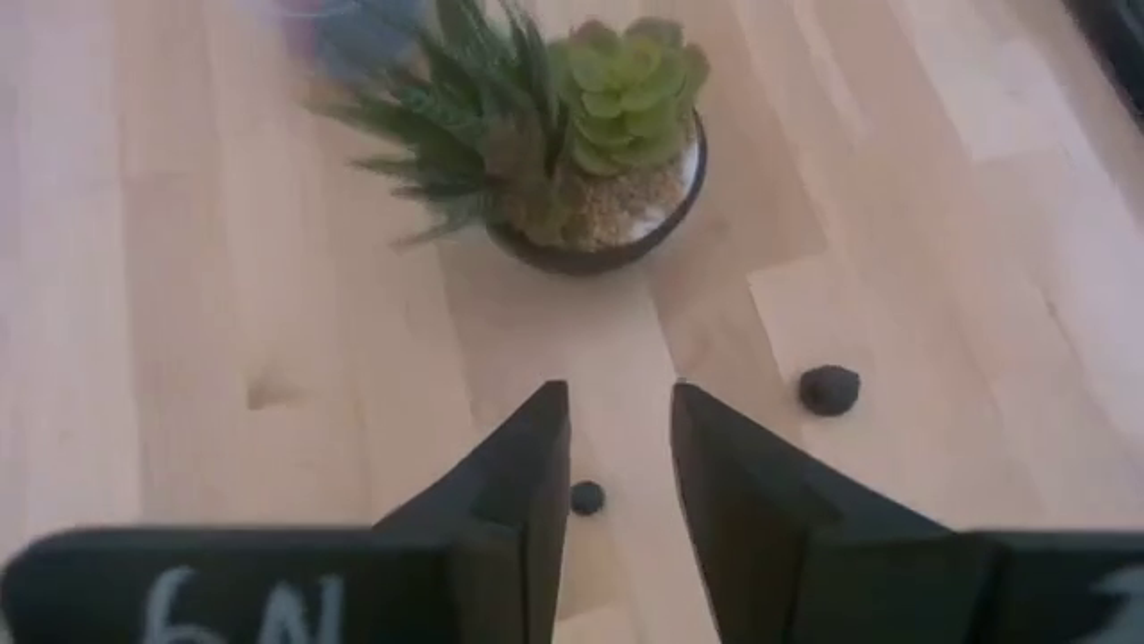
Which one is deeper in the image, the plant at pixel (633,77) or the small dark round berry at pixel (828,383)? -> the small dark round berry
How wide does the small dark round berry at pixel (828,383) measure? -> 2.4 centimetres
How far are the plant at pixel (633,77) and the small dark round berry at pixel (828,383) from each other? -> 15.2 centimetres
